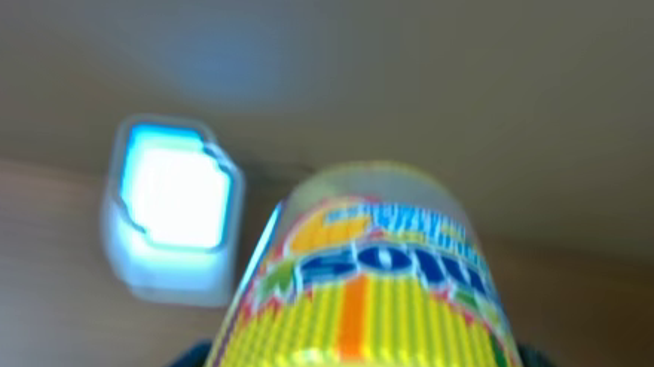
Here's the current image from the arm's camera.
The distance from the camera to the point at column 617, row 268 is 55.8cm.
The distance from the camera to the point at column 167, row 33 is 40.3cm.
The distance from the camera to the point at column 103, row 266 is 47.2cm.
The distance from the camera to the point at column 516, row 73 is 39.0cm.
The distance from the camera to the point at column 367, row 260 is 8.2cm.
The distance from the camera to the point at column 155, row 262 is 42.6cm.
